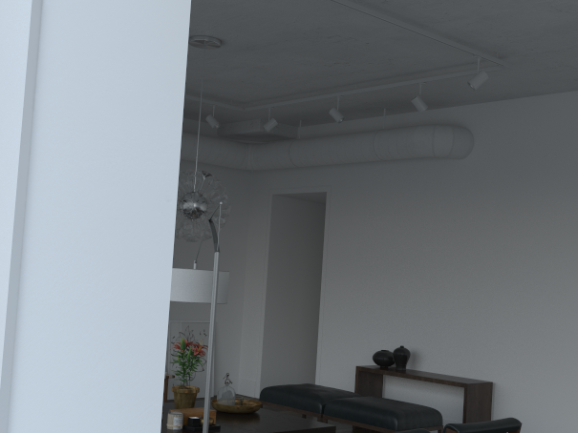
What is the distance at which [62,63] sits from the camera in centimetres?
171

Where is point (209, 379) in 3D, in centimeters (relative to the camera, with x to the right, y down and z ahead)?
(-32, 66, 342)

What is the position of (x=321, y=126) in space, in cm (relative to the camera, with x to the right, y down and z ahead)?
(37, -103, 968)

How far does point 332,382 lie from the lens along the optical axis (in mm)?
9155

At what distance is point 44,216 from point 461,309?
6688mm

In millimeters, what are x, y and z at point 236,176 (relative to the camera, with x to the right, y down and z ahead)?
(-637, -482, 10375)

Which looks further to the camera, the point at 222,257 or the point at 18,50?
the point at 222,257

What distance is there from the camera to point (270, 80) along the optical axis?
7.71 meters

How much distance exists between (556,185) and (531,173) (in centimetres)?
28

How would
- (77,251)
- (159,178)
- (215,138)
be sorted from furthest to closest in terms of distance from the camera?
(215,138)
(159,178)
(77,251)

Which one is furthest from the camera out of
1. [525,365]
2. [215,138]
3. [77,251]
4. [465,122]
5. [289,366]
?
[289,366]

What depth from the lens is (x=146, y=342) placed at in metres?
1.83

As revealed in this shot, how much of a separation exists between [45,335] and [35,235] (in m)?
0.20

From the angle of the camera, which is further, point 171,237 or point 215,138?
point 215,138

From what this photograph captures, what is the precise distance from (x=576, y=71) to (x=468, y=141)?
1.53 m

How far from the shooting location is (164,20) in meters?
1.87

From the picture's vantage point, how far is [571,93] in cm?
731

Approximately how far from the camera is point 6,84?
2642 mm

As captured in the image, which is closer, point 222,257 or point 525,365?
point 525,365

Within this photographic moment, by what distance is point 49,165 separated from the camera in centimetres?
169

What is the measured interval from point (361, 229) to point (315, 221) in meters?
1.71

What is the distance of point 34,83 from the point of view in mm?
1675

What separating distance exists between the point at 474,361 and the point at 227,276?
341 cm
